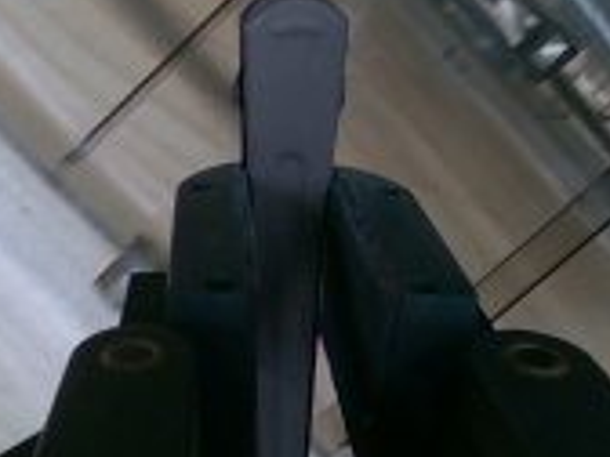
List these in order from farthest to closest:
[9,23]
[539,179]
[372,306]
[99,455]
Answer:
1. [539,179]
2. [9,23]
3. [372,306]
4. [99,455]

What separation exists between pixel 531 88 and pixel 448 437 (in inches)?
6.45

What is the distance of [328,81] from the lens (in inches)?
3.47

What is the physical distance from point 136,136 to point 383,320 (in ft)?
0.50

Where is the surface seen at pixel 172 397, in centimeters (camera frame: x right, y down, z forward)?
(-1.1, 1.4, 6.5)

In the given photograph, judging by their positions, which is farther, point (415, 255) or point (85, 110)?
point (85, 110)

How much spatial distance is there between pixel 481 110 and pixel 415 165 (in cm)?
2.3

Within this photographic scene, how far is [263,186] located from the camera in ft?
0.30

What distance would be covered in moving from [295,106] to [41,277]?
150mm

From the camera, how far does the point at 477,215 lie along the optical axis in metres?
0.23

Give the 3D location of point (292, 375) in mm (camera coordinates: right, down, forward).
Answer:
(-2, 18, 100)

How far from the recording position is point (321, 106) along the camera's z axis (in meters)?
0.09

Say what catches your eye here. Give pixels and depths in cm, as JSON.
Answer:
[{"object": "flat grey utensil handle", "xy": [285, 226], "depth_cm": 9.5}]

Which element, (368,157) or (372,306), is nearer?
(372,306)

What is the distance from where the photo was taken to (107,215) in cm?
21.7

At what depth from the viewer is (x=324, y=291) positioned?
0.323 ft

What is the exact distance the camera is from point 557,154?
22.7cm

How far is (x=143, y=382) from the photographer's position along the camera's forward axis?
0.219ft
